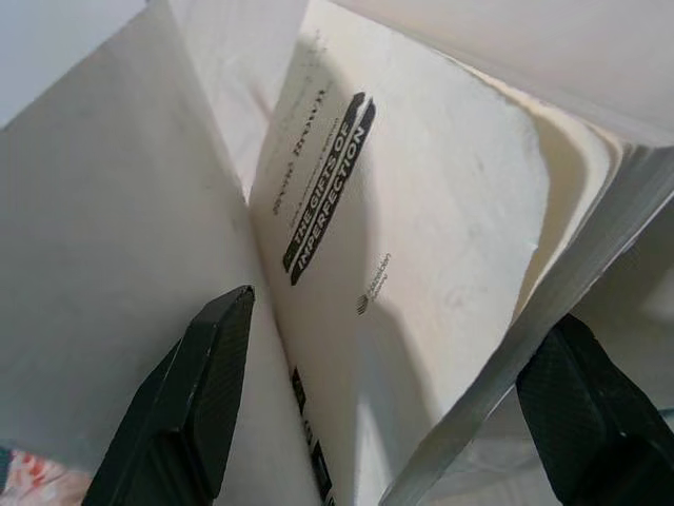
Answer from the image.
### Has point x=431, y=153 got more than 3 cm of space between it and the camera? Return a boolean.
true

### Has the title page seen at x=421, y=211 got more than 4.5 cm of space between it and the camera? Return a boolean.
true

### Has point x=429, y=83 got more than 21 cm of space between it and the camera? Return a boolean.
false

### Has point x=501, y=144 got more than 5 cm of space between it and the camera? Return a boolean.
true

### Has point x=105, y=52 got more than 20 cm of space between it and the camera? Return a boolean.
false

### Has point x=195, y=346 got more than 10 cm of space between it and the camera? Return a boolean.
false

